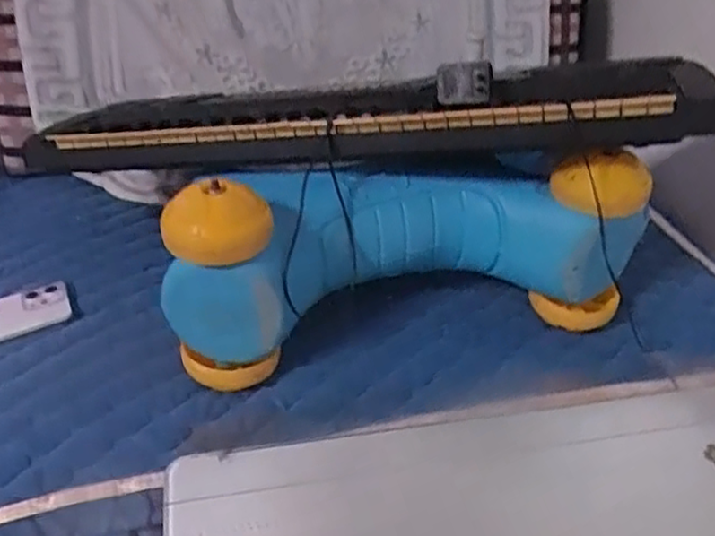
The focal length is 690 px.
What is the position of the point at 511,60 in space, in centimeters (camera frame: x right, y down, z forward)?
(26.0, -35.0, 115.7)

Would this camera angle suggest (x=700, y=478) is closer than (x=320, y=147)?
Yes

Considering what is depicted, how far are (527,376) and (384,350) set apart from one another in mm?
170

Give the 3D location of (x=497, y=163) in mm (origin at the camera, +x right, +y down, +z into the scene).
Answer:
(145, -109, 713)

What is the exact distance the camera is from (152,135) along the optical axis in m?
0.75

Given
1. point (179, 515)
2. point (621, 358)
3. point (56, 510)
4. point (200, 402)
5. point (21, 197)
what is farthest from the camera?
point (21, 197)

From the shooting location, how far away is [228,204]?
0.58 m

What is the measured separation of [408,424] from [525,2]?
786mm

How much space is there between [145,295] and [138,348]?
8.5 cm

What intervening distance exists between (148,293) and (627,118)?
547 mm

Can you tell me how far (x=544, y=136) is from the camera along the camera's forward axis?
0.68m

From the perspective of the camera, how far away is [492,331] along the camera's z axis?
80.8 cm

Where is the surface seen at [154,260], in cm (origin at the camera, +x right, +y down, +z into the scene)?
(-25.4, -1.0, 86.3)

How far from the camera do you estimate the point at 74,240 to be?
89.0 centimetres

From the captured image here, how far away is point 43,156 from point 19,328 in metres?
0.20

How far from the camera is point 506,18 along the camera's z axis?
1170mm

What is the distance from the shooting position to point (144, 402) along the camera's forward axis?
27.03 inches

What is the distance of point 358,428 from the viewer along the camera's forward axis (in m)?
0.68

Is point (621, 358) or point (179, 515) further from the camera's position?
point (621, 358)

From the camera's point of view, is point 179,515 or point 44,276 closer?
point 179,515

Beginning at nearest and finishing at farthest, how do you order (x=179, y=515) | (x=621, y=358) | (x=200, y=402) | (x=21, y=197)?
(x=179, y=515) < (x=200, y=402) < (x=621, y=358) < (x=21, y=197)

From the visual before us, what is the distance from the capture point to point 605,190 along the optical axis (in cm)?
68.5

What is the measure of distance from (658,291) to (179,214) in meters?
0.60
